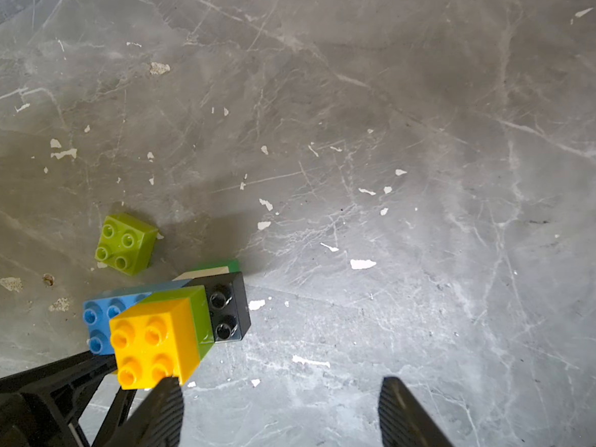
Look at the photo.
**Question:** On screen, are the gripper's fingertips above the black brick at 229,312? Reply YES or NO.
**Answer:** NO

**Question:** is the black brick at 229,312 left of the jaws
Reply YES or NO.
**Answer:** YES

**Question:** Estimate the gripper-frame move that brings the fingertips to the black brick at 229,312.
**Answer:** left 26 mm; down 49 mm; forward 80 mm

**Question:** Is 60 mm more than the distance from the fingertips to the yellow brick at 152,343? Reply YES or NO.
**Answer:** NO

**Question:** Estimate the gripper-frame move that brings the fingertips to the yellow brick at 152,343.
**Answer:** left 55 mm; down 32 mm; forward 45 mm

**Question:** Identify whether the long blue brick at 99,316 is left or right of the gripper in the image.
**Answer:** left

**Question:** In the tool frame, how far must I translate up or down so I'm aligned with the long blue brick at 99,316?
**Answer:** down 55 mm

